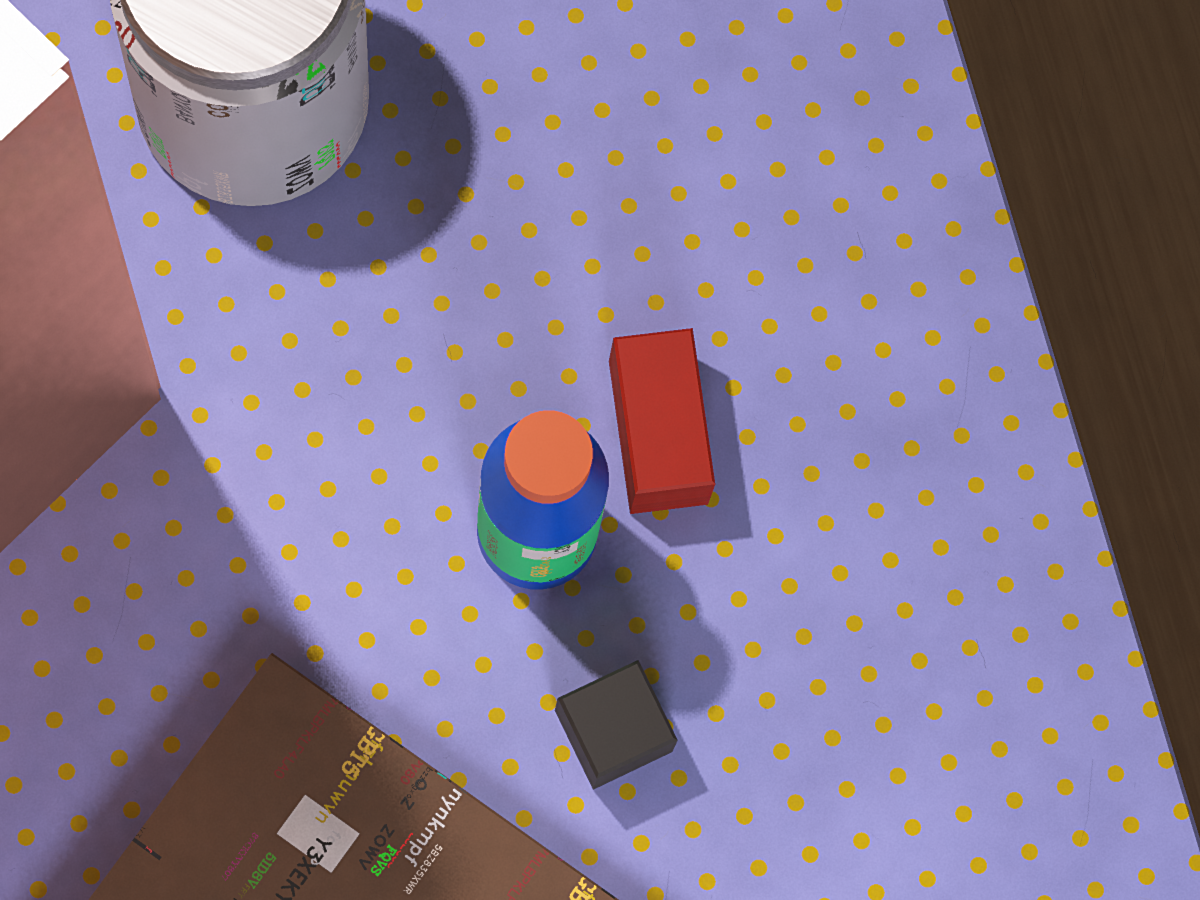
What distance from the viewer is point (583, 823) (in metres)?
1.381

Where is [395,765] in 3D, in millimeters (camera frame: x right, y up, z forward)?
(-75, -116, 1368)

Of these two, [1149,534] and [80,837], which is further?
[1149,534]

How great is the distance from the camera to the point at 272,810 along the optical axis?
136.2 cm

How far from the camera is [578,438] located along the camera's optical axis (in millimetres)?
1278

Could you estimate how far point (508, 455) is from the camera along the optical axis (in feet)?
4.185

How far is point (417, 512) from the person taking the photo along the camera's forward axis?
1.404 meters

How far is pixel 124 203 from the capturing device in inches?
56.12

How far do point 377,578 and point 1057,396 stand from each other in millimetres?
268

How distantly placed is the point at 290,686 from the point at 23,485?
0.403 feet

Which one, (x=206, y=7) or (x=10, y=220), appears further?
(x=206, y=7)

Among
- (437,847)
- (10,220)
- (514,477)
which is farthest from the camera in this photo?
(437,847)

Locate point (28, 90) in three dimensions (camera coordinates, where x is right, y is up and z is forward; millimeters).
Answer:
(-159, 100, 1037)

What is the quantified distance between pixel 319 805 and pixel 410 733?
0.151 feet

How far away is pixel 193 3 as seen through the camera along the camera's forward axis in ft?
4.231

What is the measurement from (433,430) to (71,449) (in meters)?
0.140

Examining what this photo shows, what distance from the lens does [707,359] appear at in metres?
1.422
